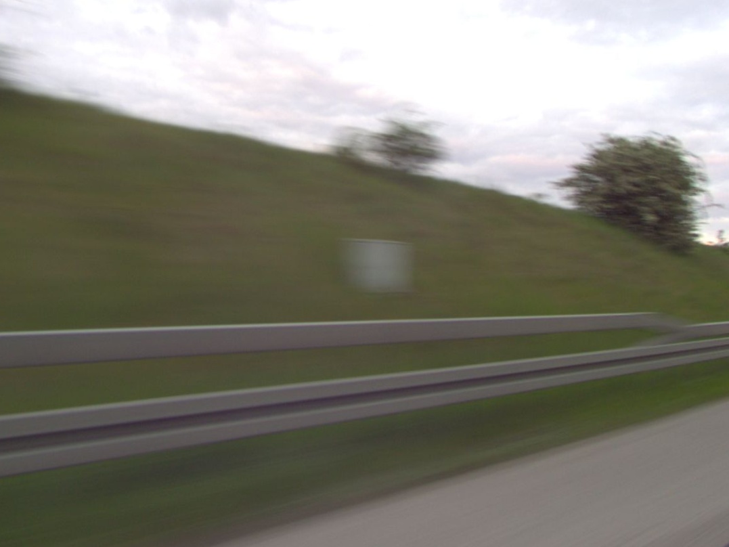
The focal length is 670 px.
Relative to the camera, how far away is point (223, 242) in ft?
37.7

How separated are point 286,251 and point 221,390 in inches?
204

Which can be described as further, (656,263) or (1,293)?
(656,263)

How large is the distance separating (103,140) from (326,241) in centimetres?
568

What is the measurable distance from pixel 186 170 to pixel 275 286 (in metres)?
4.77

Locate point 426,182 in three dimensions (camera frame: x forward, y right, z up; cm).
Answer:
(2495, 219, 317)

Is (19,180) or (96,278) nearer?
(96,278)

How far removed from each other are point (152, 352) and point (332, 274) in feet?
26.2

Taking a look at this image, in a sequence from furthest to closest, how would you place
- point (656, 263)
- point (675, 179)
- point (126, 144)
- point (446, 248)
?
point (675, 179) > point (656, 263) > point (446, 248) > point (126, 144)

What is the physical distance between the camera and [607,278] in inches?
858

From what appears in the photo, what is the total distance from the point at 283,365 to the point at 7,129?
829 cm

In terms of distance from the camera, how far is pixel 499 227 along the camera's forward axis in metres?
22.3

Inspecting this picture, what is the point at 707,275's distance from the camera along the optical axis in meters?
29.5

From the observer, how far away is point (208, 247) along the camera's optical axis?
1130cm

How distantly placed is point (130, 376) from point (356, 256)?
703cm

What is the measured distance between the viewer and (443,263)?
15.9 meters

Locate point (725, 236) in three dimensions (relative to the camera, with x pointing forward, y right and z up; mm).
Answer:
(46850, 23448, 2277)

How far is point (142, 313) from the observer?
8.36 m

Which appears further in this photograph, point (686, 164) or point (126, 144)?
point (686, 164)

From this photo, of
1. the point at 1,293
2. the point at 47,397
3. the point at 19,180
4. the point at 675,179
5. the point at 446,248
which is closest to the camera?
the point at 47,397

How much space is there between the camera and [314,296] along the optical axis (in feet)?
36.3

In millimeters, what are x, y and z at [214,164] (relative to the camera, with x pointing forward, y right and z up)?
(16082, -3641, 2534)

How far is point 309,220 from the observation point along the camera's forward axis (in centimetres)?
1484
